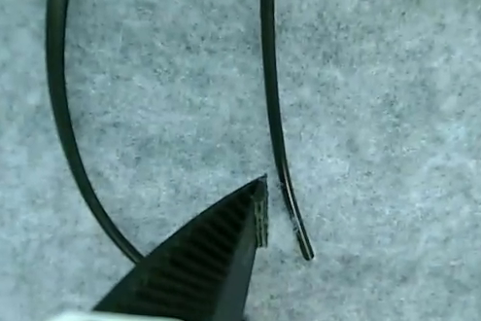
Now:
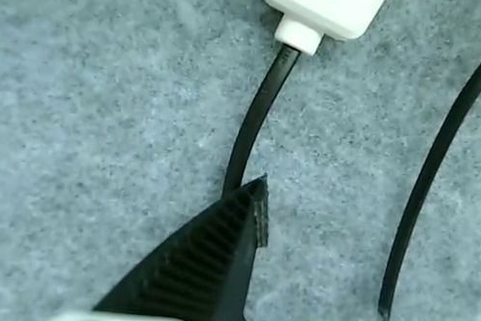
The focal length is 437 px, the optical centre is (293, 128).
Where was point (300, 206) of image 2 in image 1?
[166, 133]
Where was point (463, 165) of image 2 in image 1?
[325, 31]
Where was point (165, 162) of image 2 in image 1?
[14, 131]
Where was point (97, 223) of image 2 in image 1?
out of view
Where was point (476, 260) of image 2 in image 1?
[381, 132]
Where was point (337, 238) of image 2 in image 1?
[218, 155]
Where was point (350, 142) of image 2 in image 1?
[187, 48]
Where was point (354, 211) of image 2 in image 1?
[224, 121]
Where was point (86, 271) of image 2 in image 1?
out of view
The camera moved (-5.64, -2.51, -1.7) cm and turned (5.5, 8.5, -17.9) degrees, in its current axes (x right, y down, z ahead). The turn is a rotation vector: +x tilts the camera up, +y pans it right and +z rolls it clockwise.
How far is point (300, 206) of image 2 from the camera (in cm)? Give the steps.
Match in image 1: (166, 133)
Lens distortion: small
With the camera's turn undone = (166, 133) rotated by (-5.5, -8.5, 17.9) degrees = (91, 124)
Disparity in x = 91 - 300 = -209 px
Pixels from centre = 91 - 293 = -202 px
Depth = (focal length * move right - pixels from centre * move ahead) / disparity = (437 * (-5.64) - (-202) * (-1.7)) / (-209) = (-2464.68 - 343.4) / (-209) = -2808.08 / (-209) = 13.4 cm
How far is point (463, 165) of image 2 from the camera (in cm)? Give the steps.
Match in image 1: (325, 31)
Lens distortion: small
With the camera's turn undone = (325, 31) rotated by (-5.5, -8.5, 17.9) degrees = (282, 78)
Disparity in x = 282 - 463 = -181 px
Pixels from centre = 282 - 293 = -11 px
Depth = (focal length * move right - pixels from centre * move ahead) / disparity = (437 * (-5.64) - (-11) * (-1.7)) / (-181) = (-2464.68 - 18.7) / (-181) = -2483.38 / (-181) = 13.7 cm
